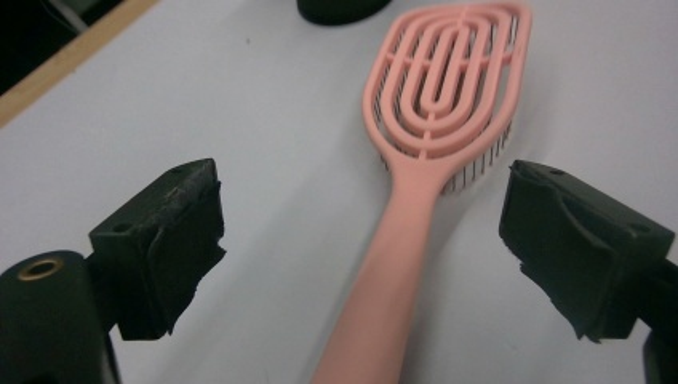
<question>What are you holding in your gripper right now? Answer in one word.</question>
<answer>Nothing</answer>
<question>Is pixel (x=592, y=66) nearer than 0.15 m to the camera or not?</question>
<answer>no</answer>
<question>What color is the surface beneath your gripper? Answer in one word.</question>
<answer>White</answer>
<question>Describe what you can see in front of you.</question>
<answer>A pink hairbrush with a vented, looping head lies bristles-down on a plain white surface, with its handle pointing toward me. My two dark gripper fingers are open on either side of it. Part of a dark object shows at the top edge, and a light brown edge is visible in the upper left corner.</answer>
